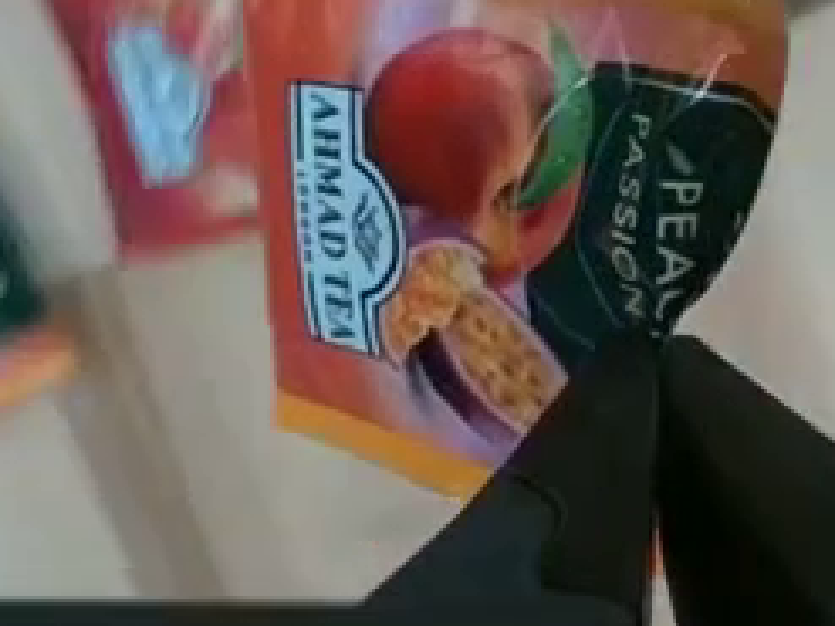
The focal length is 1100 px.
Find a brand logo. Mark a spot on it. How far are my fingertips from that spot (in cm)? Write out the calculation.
Where the fingertips would meet: at (654, 371), depth ≈ 10.9 cm
Brand logo: at (349, 225), depth ≈ 12.3 cm
Ahead = object depth - fingertip depth = 12.3 - 10.9 = 1.4 cm
Right of the fingertips ≈ -3.3 cm
Down from the fingertips ≈ -1.4 cm
Total distance = √(ahead² + right² + down²) = √(1.4² + (-3.3)² + (-1.4)²) = 3.8 cm
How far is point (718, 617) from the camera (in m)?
0.080
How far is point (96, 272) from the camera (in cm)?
24.2
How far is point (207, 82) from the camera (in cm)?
23.8
